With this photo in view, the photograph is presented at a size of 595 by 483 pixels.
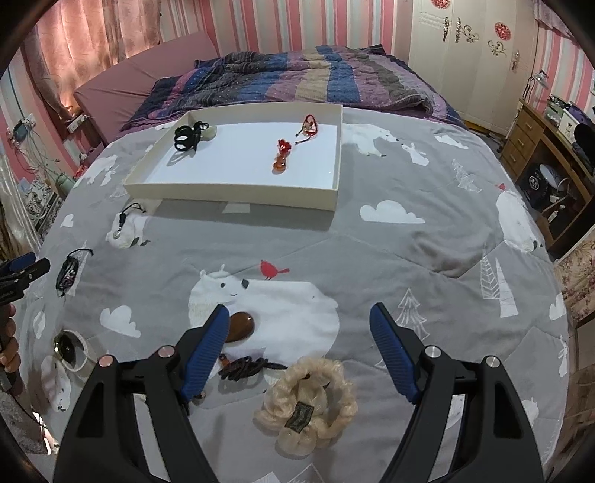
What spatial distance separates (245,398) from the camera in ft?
0.531

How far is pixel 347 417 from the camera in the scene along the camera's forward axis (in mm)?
126

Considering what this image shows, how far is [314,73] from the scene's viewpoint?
119.4 cm

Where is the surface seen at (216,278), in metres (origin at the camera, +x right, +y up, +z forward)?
(-0.084, -0.035, 0.225)

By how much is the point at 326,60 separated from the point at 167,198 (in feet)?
6.121

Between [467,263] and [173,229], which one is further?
[173,229]

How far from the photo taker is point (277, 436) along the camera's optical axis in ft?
0.464

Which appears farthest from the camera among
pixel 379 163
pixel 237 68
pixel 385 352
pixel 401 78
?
pixel 237 68

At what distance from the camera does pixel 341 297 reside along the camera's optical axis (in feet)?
0.686

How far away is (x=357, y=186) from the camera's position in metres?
0.287

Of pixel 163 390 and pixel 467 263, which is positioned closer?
pixel 163 390

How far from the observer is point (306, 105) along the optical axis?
367 millimetres

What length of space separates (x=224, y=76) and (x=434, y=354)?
6.353 feet

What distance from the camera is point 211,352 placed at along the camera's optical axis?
0.292ft

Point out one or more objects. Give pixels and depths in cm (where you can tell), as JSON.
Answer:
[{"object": "wooden desk", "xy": [539, 149]}, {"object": "cream scrunchie", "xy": [309, 403], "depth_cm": 15.1}, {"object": "red bracelet", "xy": [309, 126]}, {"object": "striped quilt", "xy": [298, 74], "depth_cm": 116.4}, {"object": "tray", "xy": [238, 191], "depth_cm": 26.1}, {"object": "brown stone pendant", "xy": [242, 327], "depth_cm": 19.0}]

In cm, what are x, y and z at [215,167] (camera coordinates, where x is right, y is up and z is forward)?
(-12.8, 12.0, 32.6)

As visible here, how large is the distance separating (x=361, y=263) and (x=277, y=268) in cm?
8.5

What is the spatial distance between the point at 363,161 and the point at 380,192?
0.216ft
